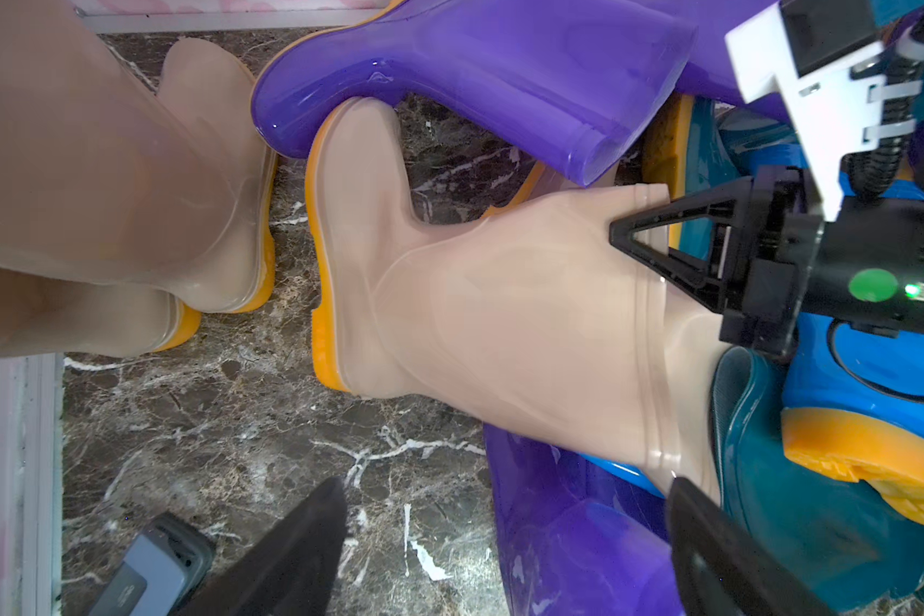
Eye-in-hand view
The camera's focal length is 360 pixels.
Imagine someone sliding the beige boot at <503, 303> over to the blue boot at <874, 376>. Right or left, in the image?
right
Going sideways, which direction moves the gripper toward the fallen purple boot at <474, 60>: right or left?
left
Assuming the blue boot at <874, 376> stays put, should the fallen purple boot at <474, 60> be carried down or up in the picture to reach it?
down
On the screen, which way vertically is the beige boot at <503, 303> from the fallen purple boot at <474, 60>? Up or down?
down
